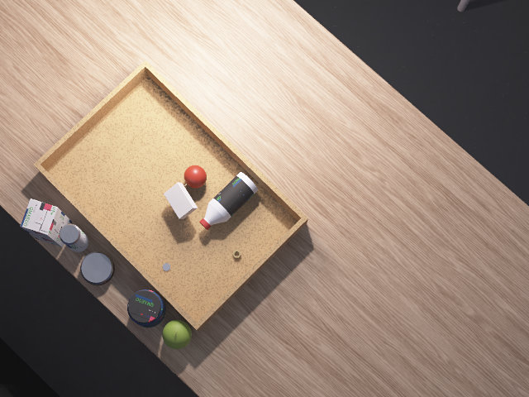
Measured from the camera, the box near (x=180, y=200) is 252 cm away.
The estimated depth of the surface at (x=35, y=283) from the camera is 344 cm.
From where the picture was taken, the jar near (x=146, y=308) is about 243 cm away.
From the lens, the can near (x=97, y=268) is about 252 cm away.
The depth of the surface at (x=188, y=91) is 266 cm.
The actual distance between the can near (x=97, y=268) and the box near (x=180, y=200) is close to 28 cm.
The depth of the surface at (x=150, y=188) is 260 cm.
